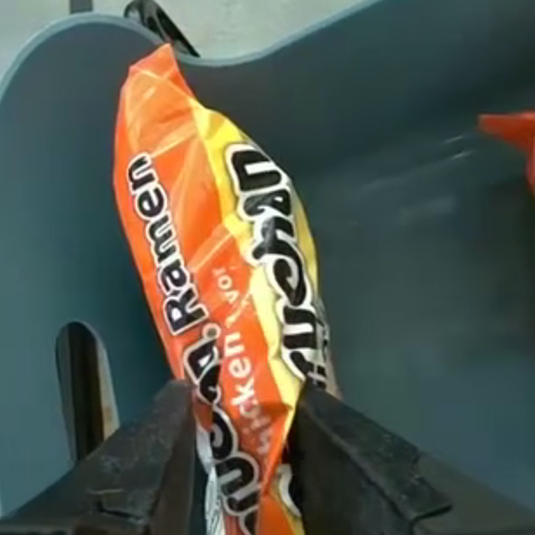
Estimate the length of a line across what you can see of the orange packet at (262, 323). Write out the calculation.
True size: about 3.0 cm
Edges: (166, 348), (319, 309)
Size in pixels = sqrt((319 - 166)^2 + (348 - 309)^2) = 158 px
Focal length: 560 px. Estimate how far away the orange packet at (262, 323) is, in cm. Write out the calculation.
Depth = focal length * true size / size in pixels = 560 * 3.0 / 158 = 10.6 cm
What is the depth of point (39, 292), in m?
0.142
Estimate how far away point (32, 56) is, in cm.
13.2
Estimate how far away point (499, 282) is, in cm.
18.4
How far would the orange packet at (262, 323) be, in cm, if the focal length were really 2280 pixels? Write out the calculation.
Depth = focal length * true size / size in pixels = 2280 * 3.0 / 158 = 43.3 cm
